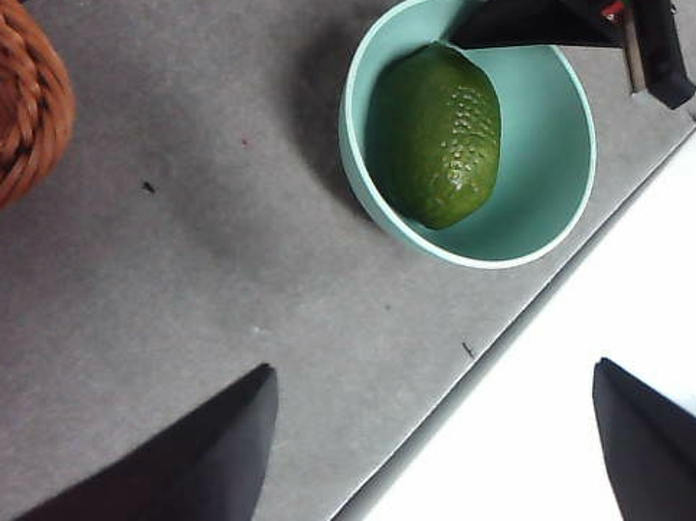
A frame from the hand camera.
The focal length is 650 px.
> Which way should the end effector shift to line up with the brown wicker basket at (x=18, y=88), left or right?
left
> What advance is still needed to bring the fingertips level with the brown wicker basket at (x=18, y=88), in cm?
9.2
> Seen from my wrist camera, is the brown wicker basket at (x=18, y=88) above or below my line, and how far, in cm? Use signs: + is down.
-4.0
